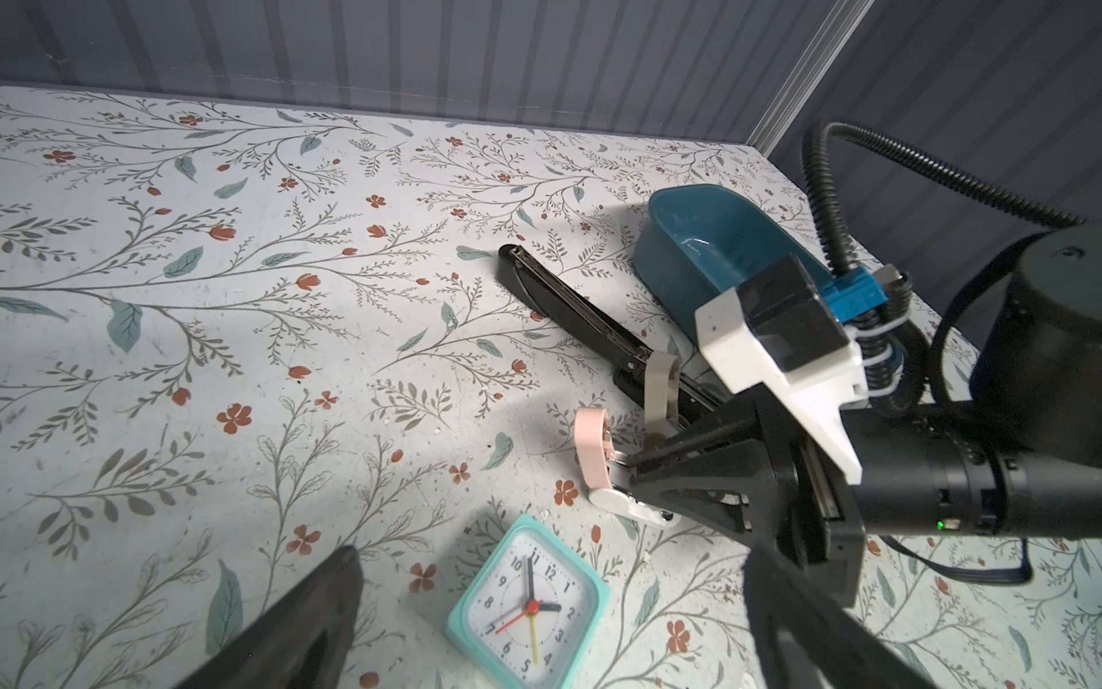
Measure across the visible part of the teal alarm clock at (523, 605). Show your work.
True span: about 5.9 cm
Opposite edges: (478, 574), (585, 648)
Span in the image = sqrt((585 - 478)^2 + (648 - 574)^2) = 130 px
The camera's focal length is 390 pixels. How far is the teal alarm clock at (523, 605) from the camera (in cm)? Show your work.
Depth = focal length * true span / span in the image = 390 * 5.9 / 130 = 17.7 cm
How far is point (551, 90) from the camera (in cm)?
55.4
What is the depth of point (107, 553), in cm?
17.4
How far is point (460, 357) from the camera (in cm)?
28.6
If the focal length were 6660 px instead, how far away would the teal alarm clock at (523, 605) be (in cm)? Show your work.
Depth = focal length * true span / span in the image = 6660 * 5.9 / 130 = 302.3 cm
